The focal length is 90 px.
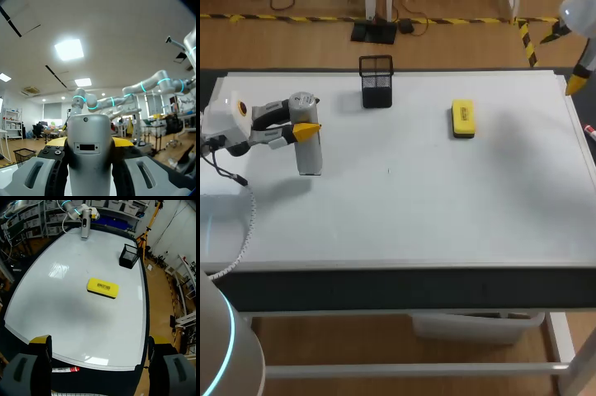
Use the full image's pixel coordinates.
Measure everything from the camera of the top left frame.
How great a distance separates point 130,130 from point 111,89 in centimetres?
227.3

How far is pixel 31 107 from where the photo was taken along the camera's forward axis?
4.310 meters

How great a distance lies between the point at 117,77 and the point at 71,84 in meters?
1.951

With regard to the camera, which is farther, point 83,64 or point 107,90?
point 107,90

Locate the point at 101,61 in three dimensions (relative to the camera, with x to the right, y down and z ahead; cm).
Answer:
(10.4, -108.3, 240.8)

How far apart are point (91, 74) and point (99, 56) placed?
3.111 feet

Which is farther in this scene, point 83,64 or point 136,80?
point 136,80

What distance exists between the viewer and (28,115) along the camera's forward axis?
396.5cm

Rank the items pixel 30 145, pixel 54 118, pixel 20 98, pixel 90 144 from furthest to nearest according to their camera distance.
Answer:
1. pixel 54 118
2. pixel 20 98
3. pixel 30 145
4. pixel 90 144

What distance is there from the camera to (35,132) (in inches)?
153.14

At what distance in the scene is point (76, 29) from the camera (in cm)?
130.1

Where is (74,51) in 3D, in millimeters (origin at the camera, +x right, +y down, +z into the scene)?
(-552, -1122, 1811)

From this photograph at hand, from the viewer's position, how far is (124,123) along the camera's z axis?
462.5 cm

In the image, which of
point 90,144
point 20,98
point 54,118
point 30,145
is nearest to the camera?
point 90,144

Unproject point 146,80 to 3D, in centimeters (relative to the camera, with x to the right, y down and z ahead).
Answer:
(43.0, -15.4, 66.4)

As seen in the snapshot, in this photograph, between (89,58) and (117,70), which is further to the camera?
(117,70)

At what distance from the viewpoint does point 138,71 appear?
2.965 metres

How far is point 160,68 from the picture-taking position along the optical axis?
8.837ft

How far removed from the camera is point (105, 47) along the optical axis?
6.173ft

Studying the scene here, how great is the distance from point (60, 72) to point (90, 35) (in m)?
1.669

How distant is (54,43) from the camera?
1517 millimetres

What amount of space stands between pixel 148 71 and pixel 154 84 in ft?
9.777

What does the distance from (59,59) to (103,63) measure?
1.298 m
